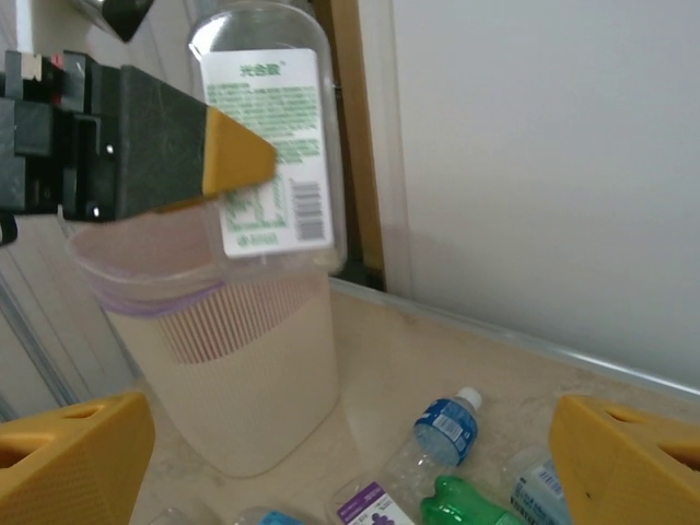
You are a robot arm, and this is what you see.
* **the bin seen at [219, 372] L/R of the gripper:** left
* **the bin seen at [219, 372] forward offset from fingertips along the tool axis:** 10 in
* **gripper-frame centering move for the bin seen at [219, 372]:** left 5 in, down 9 in
